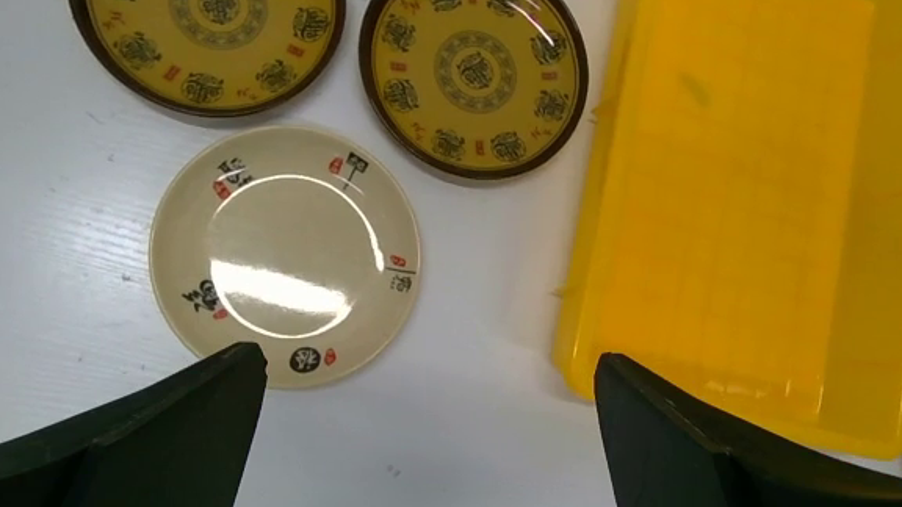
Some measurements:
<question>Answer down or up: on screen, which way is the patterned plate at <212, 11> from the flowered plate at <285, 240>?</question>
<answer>Up</answer>
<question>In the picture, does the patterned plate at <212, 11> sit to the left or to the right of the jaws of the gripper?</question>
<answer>Left</answer>
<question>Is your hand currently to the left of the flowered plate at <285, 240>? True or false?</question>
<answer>False</answer>
